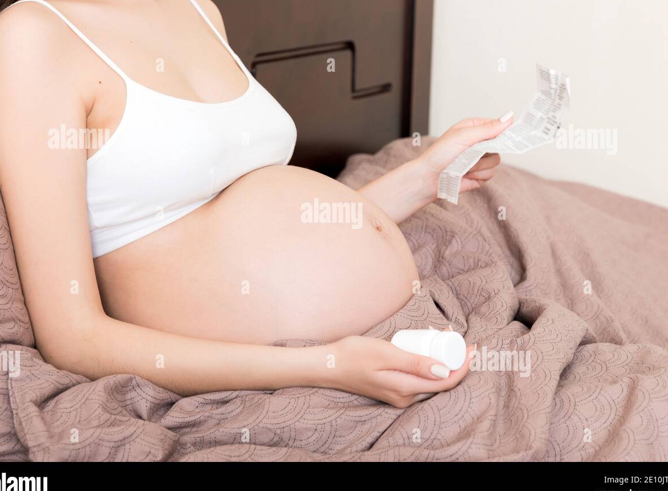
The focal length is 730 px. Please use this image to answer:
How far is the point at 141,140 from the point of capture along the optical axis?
36.9 inches

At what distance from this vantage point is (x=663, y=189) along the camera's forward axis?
1.86 metres

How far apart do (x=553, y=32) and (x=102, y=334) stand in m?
1.45

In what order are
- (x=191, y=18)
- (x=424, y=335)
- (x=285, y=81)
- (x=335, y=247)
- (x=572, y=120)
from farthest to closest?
1. (x=572, y=120)
2. (x=285, y=81)
3. (x=191, y=18)
4. (x=335, y=247)
5. (x=424, y=335)

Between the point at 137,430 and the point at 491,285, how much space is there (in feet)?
1.80

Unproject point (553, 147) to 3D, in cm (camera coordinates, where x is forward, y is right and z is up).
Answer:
(197, 59, 26)

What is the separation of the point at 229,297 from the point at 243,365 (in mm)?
121

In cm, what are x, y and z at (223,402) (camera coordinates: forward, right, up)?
(89, -13, -19)

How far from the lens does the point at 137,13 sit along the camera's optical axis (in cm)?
108

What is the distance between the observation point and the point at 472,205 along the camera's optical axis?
1.40 metres

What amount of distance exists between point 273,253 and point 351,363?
0.22 meters

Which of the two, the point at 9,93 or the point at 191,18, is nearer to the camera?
the point at 9,93

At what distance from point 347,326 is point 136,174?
34 cm

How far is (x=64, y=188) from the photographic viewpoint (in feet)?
2.83

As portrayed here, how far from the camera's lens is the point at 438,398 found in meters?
0.85

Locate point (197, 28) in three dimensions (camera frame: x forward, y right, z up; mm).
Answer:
(1194, -224, 356)

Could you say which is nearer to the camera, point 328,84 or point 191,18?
point 191,18

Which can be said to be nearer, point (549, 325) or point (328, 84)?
point (549, 325)

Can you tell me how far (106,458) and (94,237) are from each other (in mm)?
323

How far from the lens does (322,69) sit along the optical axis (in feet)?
5.56

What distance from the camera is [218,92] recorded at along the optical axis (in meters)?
1.10

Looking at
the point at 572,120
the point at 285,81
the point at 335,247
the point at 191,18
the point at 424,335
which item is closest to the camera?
the point at 424,335
